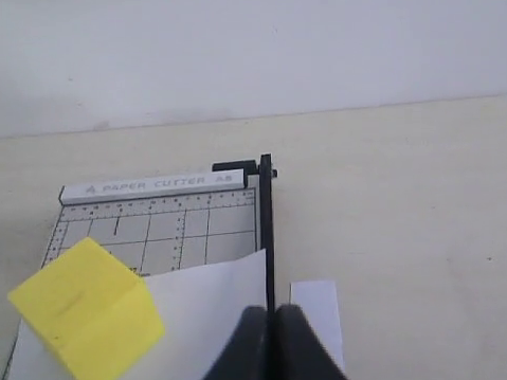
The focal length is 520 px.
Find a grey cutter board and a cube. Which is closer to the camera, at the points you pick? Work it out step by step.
Grey cutter board: at (158, 235), depth ~ 42.7 cm
Cube: at (88, 307), depth ~ 31.0 cm
Comparison: 31.0 < 42.7
Answer: cube
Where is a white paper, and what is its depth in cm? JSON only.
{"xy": [200, 302], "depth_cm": 37.7}
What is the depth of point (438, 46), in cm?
53.2
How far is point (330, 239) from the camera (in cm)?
45.5
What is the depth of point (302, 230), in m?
0.465
